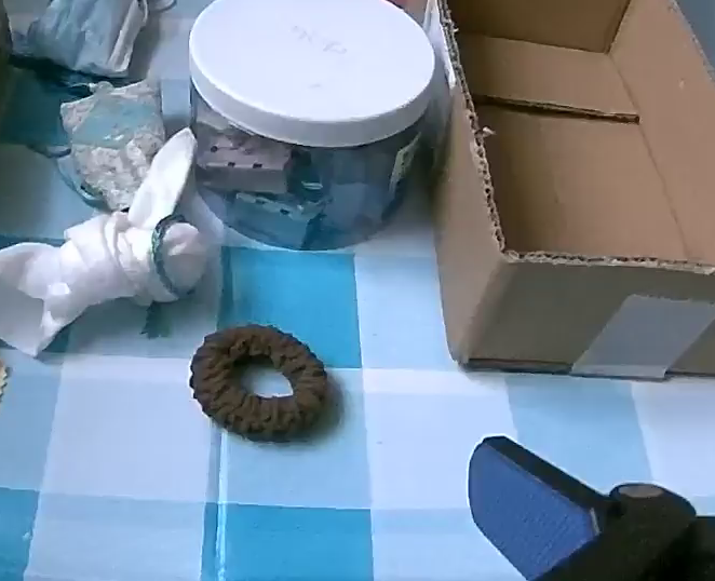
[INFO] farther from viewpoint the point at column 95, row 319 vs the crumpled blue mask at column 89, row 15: the crumpled blue mask at column 89, row 15
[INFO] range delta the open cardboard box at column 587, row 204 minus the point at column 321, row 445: 9.6 centimeters
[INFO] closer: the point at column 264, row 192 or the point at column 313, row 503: the point at column 313, row 503
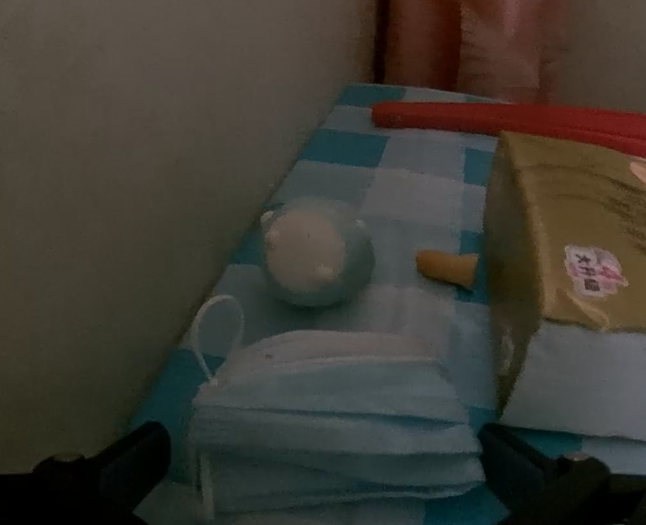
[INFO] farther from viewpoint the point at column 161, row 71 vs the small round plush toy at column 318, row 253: the small round plush toy at column 318, row 253
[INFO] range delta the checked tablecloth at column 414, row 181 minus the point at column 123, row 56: 16.3 centimeters
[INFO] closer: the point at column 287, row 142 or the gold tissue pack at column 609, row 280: the gold tissue pack at column 609, row 280
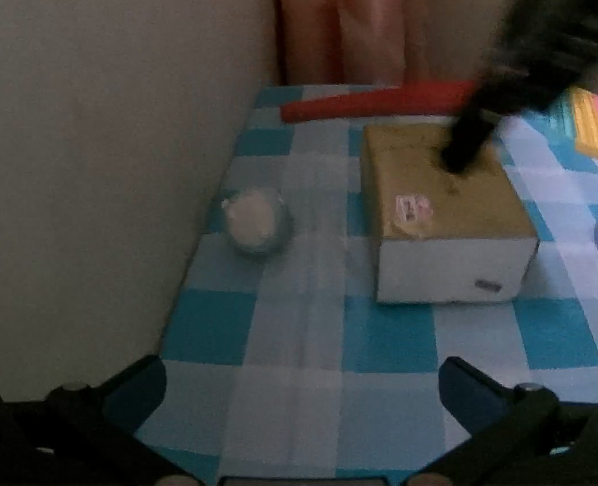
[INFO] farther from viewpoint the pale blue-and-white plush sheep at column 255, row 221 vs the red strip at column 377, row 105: the red strip
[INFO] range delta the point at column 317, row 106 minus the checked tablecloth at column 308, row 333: 20.3 centimeters
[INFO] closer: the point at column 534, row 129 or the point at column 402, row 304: the point at column 402, row 304
